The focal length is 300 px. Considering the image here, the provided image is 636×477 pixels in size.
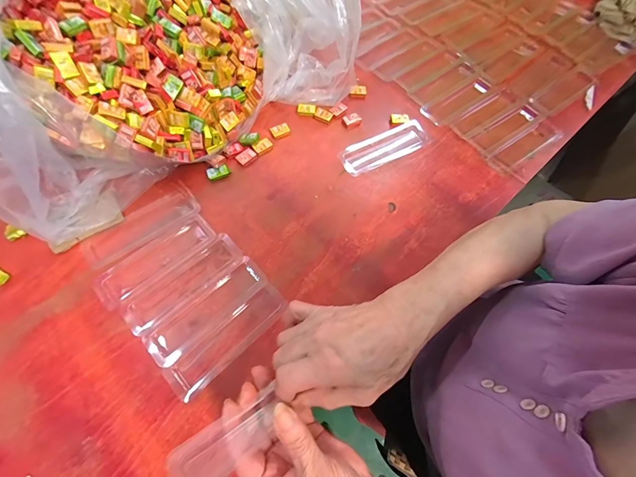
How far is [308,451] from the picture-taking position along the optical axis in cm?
22.0

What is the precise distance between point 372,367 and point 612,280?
202 millimetres

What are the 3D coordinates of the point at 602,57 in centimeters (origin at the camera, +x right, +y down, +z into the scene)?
(49.9, -31.6, 53.1)

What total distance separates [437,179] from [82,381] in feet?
1.574

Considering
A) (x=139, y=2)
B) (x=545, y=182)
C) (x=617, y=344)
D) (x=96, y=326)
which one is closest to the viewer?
(x=617, y=344)

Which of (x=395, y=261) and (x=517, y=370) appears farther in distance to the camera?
(x=395, y=261)

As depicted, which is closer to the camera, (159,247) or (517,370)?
(517,370)

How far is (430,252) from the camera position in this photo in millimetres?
375

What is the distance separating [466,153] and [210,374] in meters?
0.438

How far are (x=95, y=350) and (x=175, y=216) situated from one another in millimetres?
169

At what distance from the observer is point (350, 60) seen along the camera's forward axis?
431 mm

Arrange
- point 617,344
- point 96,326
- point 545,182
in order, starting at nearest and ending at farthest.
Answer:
point 617,344 < point 96,326 < point 545,182

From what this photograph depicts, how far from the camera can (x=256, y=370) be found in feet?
0.911

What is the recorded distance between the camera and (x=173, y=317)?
333mm

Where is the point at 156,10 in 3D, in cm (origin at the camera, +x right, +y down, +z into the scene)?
(-21.1, -29.9, 39.6)

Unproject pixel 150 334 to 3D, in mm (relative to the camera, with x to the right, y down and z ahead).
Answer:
(-178, 102, 322)

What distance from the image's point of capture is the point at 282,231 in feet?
1.254

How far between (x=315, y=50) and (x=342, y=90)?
80mm

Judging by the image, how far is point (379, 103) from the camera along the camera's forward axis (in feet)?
1.551

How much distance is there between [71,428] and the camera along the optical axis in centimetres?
29.4

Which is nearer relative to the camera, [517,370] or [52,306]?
[517,370]

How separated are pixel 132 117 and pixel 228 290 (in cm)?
22.9

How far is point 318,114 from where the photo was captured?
17.68 inches
